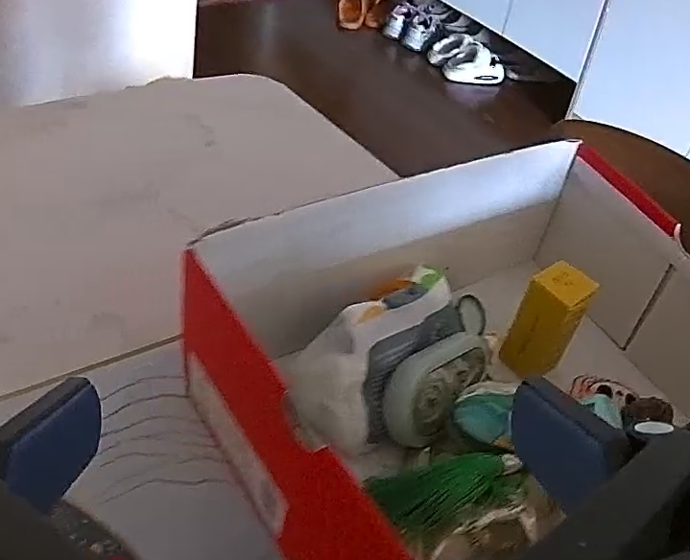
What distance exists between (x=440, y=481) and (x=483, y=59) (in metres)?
2.21

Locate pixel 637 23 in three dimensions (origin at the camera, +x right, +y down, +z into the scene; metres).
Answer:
(0.853, -0.719, 1.859)

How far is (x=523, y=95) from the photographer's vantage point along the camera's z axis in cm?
240.4

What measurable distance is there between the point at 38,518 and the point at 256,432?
9.51 inches

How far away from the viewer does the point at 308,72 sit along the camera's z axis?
2.31 meters

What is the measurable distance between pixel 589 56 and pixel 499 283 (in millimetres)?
1790

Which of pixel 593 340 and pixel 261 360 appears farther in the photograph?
pixel 593 340

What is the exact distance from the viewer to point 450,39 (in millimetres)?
2422

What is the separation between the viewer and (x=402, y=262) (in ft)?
1.44

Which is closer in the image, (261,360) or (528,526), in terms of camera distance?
(261,360)

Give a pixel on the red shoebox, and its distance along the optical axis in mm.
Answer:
[258,445], 323 mm

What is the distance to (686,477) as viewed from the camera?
0.291 ft

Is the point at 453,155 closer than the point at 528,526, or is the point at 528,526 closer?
the point at 528,526

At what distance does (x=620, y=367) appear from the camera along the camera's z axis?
1.545 ft

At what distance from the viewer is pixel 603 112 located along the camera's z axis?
2.08 metres

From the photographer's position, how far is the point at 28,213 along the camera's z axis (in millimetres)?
483

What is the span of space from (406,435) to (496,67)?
2.18 meters

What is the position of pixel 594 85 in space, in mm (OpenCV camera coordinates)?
(775, -584, 2071)
